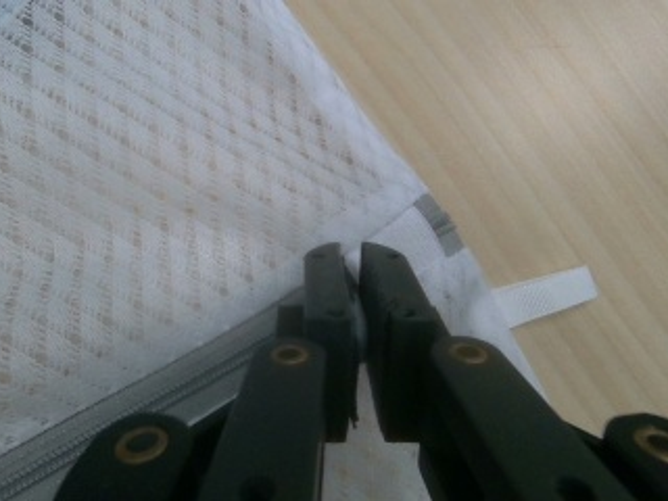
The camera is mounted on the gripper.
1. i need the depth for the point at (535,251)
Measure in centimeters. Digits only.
14.3
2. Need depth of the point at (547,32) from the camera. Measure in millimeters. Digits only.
164
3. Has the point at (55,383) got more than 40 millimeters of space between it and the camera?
yes
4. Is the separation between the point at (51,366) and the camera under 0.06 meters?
no
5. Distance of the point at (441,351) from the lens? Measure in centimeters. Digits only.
6.9
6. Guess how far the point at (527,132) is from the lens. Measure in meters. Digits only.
0.152
